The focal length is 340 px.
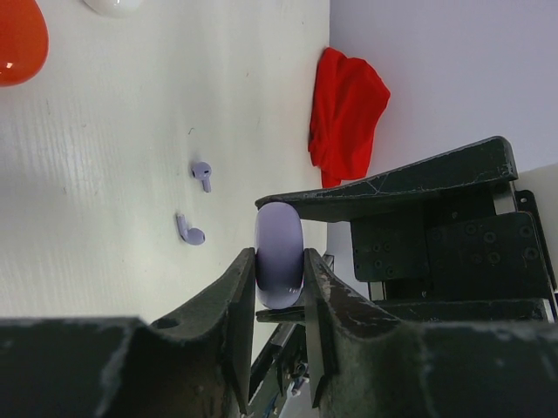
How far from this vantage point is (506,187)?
16.2 centimetres

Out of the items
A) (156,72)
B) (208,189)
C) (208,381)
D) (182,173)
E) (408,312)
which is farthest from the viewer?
(208,189)

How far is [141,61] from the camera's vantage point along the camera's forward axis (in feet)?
0.738

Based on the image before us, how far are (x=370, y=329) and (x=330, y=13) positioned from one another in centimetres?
80.6

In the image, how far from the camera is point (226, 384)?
0.209ft

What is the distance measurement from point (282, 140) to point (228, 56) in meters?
0.173

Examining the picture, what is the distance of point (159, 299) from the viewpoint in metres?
0.261

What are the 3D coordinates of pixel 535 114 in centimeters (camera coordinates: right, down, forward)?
(49.1, -18.3, 65.6)

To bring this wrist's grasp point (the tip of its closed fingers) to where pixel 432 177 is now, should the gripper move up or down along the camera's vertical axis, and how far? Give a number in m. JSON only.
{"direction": "up", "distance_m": 0.034}

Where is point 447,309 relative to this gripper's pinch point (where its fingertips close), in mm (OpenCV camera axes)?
(75, 26, 0)

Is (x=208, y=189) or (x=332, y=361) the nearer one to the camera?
(x=332, y=361)

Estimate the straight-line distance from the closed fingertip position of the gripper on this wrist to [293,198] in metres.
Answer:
0.029

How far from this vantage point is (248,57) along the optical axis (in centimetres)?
36.7

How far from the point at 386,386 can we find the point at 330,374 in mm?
31

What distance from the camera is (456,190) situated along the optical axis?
0.161 meters

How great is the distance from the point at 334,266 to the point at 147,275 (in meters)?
0.702

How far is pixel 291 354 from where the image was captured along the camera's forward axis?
0.575 m

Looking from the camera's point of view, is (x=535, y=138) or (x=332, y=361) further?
(x=535, y=138)

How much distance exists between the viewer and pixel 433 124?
2.371 feet

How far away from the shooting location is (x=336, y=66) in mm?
644

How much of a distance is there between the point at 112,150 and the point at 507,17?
29.32 inches

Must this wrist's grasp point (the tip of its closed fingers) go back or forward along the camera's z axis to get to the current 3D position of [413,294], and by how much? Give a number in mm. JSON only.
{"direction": "forward", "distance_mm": 46}

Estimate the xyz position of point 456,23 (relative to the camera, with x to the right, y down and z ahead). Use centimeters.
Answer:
(33.8, -36.4, 66.0)

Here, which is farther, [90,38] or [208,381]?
[90,38]

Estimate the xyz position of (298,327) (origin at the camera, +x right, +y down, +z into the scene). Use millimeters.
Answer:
(25, 211, 600)

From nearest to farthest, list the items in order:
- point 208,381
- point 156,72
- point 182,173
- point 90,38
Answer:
point 208,381 < point 90,38 < point 156,72 < point 182,173

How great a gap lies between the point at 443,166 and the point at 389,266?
0.066 metres
